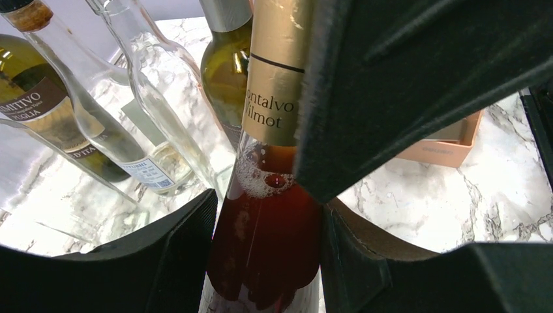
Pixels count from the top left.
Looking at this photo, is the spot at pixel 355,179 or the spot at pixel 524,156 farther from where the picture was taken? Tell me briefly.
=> The spot at pixel 524,156 is further.
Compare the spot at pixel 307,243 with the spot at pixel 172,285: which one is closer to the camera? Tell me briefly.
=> The spot at pixel 172,285 is closer.
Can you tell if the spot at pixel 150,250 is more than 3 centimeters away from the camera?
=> yes
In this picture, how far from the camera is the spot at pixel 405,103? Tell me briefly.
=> Estimated at 6 centimeters.
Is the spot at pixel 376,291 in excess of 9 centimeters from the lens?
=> no
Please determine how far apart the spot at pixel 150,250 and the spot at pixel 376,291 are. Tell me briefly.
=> Straight line: 6 centimeters.
